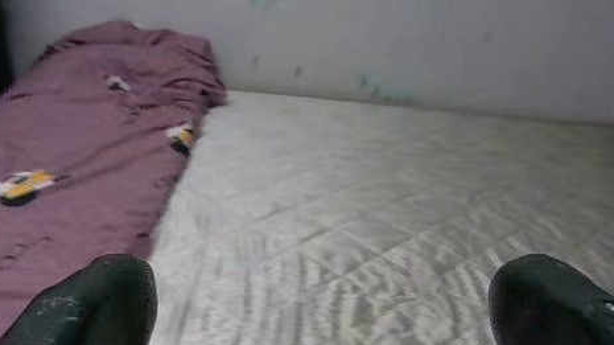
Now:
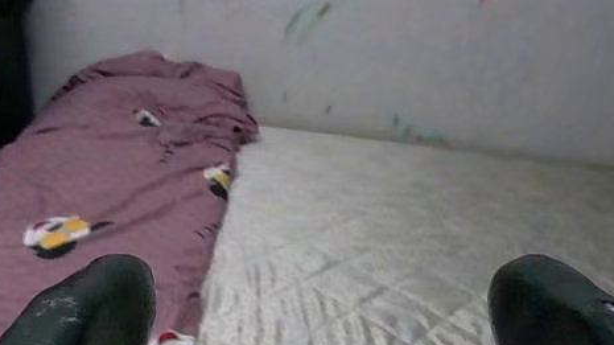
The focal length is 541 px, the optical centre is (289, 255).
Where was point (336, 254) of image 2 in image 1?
[285, 201]
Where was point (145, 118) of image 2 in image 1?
[116, 83]
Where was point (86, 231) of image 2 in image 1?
[49, 183]
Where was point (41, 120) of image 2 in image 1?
[15, 87]
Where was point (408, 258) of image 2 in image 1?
[354, 204]
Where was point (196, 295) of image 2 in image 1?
[144, 235]
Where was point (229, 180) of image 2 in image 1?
[191, 138]
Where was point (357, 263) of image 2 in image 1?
[304, 209]
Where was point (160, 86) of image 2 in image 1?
[130, 53]
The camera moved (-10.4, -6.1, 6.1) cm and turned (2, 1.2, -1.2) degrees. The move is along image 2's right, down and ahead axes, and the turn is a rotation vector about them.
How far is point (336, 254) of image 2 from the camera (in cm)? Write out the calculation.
Match in image 1: (285, 201)
Lens distortion: small
Without the rotation = (285, 201) rotated by (-2, -1.2, 1.2) degrees = (275, 220)
Disparity in x = 275 - 336 = -61 px
Pixels from centre = 275 - 289 = -14 px
Depth = (focal length * move right - pixels from centre * move ahead) / disparity = (541 * (-10.4) - (-14) * 6.1) / (-61) = (-5626.4 - (-85.4)) / (-61) = -5541 / (-61) = 90.8 cm
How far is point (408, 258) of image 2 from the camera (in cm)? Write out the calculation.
Match in image 1: (354, 204)
Lens distortion: small
Without the rotation = (354, 204) rotated by (-2, -1.2, 1.2) degrees = (343, 224)
Disparity in x = 343 - 408 = -65 px
Pixels from centre = 343 - 289 = 54 px
Depth = (focal length * move right - pixels from centre * move ahead) / disparity = (541 * (-10.4) - 54 * 6.1) / (-65) = (-5626.4 - 329.4) / (-65) = -5955.8 / (-65) = 91.6 cm
